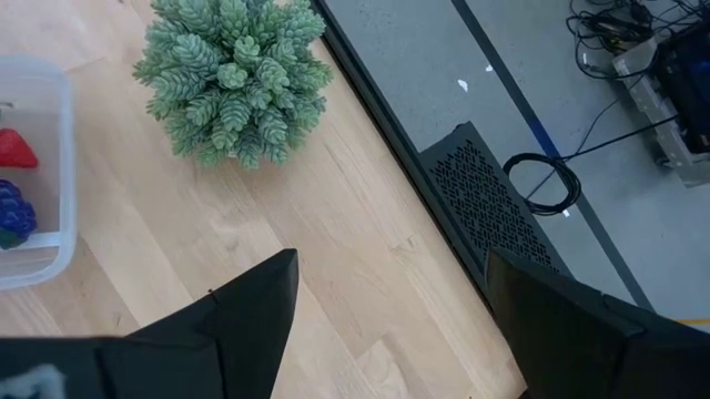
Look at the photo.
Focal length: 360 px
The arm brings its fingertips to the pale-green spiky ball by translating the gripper 9.4 centimeters to the left, 5.0 centimeters up and 15.6 centimeters forward.
